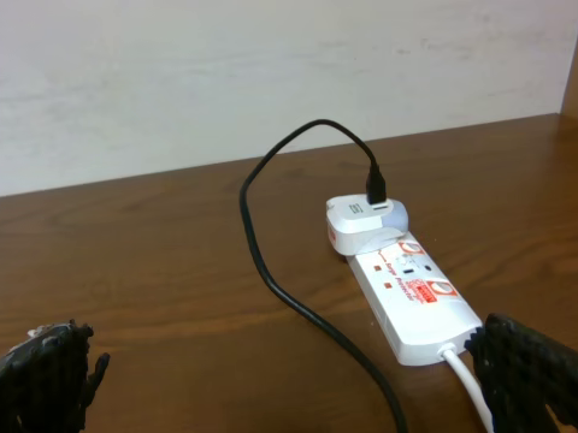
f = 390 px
So how far away from us is the surface at (64, 274) in this picture, in meters? Format: JSON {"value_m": 0.399}
So how far away from us is the surface at (141, 389) in this picture, in meters? Format: JSON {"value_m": 0.276}
So how far away from us is the surface at (393, 407) in this picture, in meters? Format: JSON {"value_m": 0.250}
So how far away from us is the surface at (322, 106) in this picture, in meters? Format: JSON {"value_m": 0.600}
So how far away from us is the surface at (267, 185) in this picture, in meters? Format: JSON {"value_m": 0.531}
So how far away from us is the surface at (487, 30) in this picture, in meters? Format: JSON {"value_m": 0.588}
